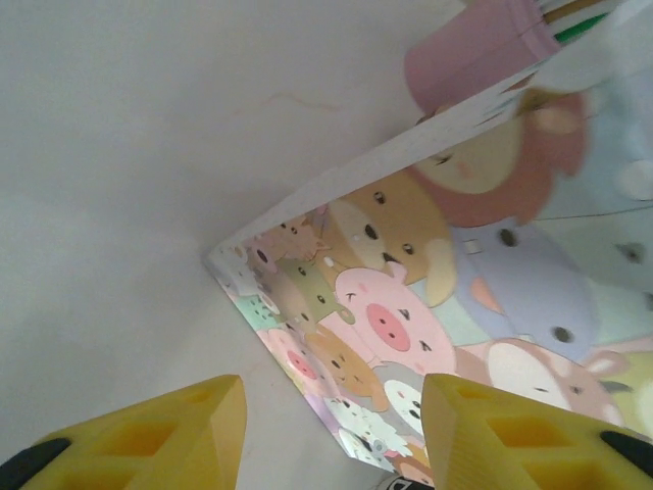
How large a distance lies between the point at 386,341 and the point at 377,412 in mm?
78

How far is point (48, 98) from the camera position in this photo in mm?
257

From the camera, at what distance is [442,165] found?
0.400 feet

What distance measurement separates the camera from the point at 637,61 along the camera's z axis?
0.274 ft

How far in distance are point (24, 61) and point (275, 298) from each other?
220 millimetres

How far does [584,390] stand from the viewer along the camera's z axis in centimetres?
13.1

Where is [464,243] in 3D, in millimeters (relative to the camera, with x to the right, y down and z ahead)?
(45, 0, 131)

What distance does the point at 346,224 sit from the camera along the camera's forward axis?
166 mm

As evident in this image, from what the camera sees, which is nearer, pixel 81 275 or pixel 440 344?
pixel 440 344

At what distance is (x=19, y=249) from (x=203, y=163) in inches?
5.21

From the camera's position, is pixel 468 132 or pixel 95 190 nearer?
pixel 468 132

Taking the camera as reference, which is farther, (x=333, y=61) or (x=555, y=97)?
(x=333, y=61)

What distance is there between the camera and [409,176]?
0.433 feet

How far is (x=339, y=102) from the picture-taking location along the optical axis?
407 millimetres

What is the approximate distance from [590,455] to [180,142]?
0.31 metres

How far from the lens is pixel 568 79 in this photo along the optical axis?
0.302ft

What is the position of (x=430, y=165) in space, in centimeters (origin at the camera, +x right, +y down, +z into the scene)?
(3.2, -2.4, 12.5)
